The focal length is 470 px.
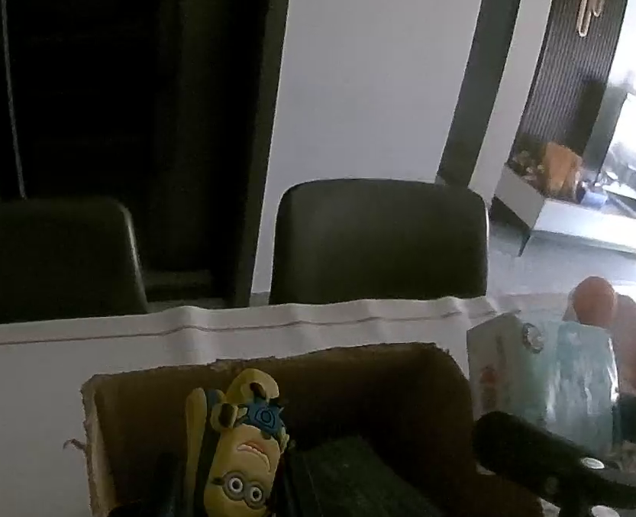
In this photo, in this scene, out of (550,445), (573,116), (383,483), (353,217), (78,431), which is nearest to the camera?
(550,445)

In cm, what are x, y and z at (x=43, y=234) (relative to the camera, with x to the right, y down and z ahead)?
(-29.4, -3.6, 45.0)

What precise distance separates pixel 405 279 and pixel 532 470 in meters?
0.563

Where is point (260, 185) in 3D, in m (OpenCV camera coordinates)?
(-0.162, -0.217, 1.368)

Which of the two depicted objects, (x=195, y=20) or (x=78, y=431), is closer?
(x=78, y=431)

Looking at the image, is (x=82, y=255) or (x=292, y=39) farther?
(x=292, y=39)

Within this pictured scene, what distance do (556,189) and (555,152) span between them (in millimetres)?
211

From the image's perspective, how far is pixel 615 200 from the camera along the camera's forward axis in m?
2.786

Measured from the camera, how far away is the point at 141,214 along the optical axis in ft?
4.843

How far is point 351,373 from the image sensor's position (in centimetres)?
30.1

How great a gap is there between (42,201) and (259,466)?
475 millimetres

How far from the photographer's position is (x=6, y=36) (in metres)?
0.975

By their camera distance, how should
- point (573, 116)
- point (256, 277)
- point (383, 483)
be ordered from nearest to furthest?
point (383, 483) → point (256, 277) → point (573, 116)

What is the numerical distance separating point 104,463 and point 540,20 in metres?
2.914

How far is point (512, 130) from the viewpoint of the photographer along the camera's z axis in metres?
2.609

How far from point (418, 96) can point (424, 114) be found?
0.071 m

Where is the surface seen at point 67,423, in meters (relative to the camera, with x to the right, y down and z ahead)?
(-0.223, 0.144, 0.358)

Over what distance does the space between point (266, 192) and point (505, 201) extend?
5.906 ft

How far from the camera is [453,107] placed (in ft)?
4.804

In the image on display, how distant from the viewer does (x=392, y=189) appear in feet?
2.186

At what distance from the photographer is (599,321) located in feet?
1.834

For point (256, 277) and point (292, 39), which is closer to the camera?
point (292, 39)

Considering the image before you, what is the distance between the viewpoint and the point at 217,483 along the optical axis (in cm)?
9.4
